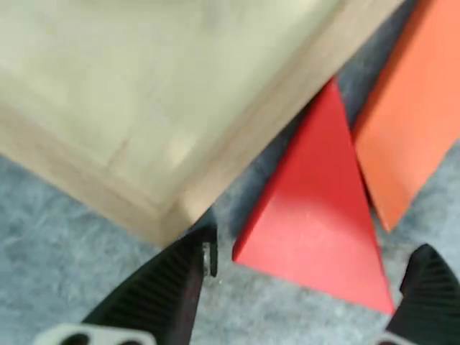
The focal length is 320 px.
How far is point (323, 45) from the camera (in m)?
0.08
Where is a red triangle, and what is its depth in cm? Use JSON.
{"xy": [309, 235], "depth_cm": 10.8}
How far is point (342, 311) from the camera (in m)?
0.14
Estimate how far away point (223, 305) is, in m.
0.14
